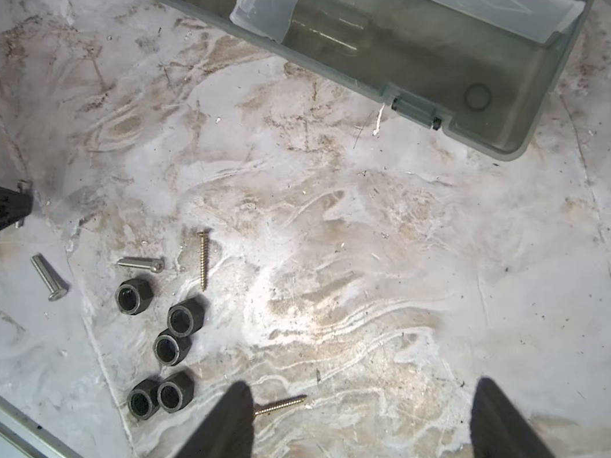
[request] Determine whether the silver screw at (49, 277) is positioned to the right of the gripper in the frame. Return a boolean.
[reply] False
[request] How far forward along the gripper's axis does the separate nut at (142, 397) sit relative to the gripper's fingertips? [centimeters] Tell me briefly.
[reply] 12.1 centimeters in the pointing direction.
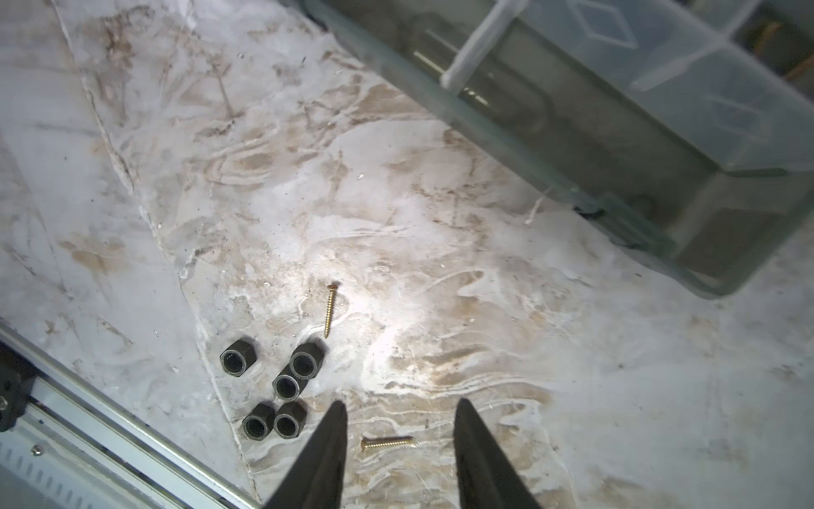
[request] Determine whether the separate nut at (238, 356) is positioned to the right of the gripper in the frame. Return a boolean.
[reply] False
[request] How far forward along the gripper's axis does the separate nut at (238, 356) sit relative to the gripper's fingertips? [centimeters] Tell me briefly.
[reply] 9.6 centimeters in the pointing direction.
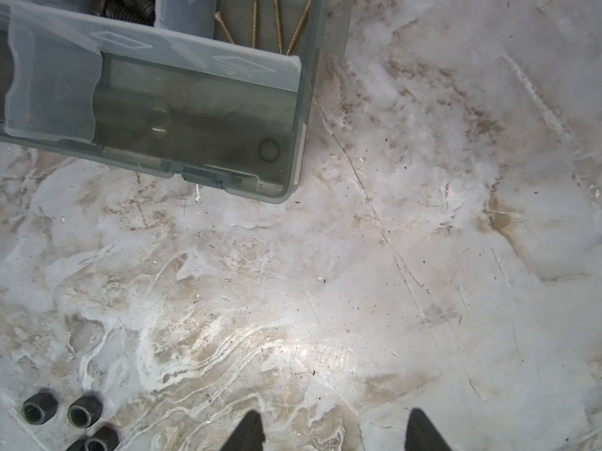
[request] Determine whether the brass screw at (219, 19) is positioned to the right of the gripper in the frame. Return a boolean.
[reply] False
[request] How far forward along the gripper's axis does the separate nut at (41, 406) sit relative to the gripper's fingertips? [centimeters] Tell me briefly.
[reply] 11.2 centimeters in the pointing direction.
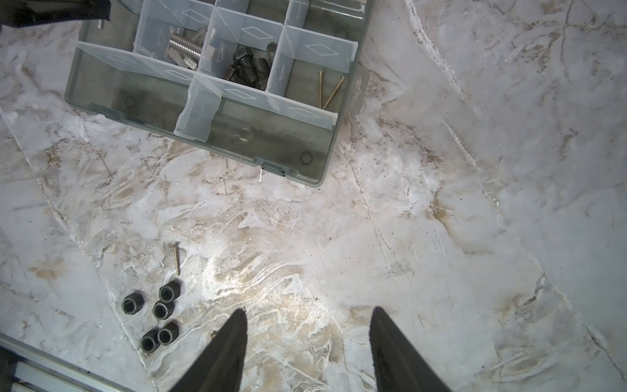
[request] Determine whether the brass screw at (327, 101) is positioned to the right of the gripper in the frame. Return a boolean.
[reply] True
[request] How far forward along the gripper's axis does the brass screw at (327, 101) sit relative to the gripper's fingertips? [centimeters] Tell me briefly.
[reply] 21.4 centimeters in the pointing direction.
